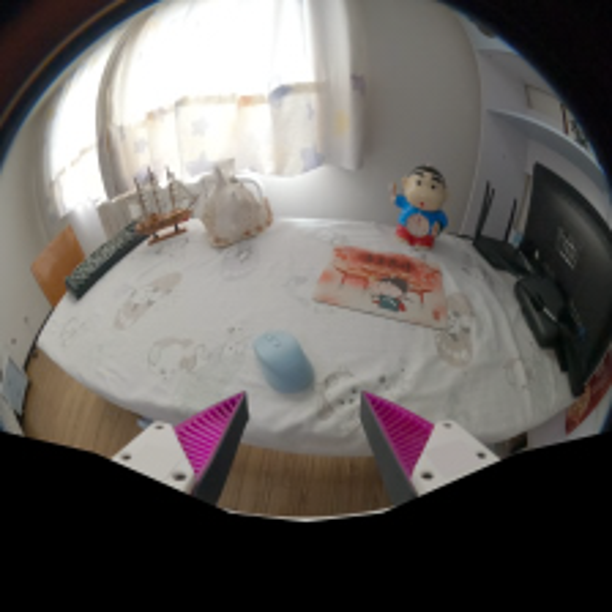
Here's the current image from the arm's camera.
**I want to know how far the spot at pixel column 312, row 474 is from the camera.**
84.1 centimeters

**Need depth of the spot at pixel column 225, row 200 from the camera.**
50.7 centimeters

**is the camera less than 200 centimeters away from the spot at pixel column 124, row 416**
Yes

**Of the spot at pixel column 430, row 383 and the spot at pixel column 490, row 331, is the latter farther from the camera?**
Yes

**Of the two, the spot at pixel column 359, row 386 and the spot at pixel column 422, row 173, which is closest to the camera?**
The spot at pixel column 359, row 386

